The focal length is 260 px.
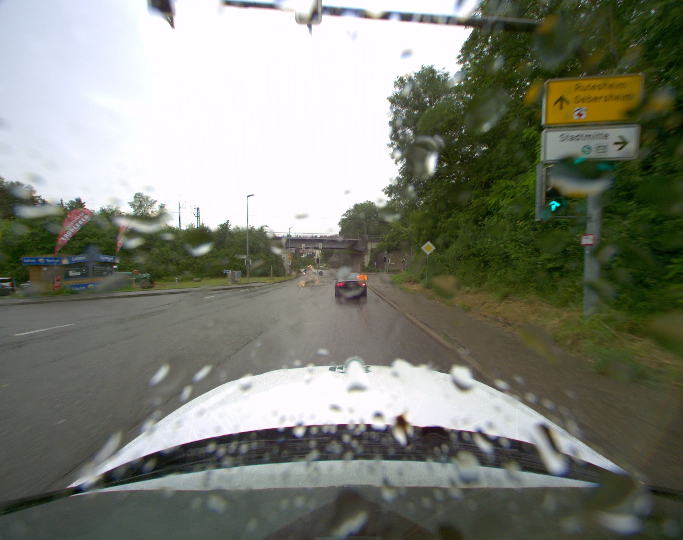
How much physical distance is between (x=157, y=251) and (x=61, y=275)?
85.1 ft

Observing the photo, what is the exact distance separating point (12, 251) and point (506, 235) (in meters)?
61.1

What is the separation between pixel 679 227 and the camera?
432 centimetres

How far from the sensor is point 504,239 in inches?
335

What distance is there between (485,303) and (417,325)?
3552 mm

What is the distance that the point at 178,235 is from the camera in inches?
1973

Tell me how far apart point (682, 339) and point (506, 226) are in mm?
6103

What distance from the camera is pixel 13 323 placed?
313 inches

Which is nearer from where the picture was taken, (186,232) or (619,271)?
(619,271)

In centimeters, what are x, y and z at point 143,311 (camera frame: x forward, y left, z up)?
(1056, 839, -173)

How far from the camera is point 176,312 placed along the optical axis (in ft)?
33.0

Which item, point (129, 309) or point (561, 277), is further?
point (129, 309)

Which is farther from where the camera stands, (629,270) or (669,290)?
(629,270)

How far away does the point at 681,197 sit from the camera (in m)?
4.61

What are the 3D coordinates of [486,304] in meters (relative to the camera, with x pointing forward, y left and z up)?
(8.45, -4.64, -1.17)

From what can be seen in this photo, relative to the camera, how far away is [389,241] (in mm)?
60411

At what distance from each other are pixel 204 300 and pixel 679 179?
17340mm

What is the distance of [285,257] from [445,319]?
184ft

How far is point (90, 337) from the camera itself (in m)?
6.09

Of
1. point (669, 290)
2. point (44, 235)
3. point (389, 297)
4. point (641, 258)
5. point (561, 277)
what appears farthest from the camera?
point (44, 235)

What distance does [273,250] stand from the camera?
51.2 meters

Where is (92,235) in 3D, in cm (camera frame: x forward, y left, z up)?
(3889, 3870, 495)

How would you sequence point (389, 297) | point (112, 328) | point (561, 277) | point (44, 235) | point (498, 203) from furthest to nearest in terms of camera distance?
point (44, 235)
point (389, 297)
point (498, 203)
point (112, 328)
point (561, 277)
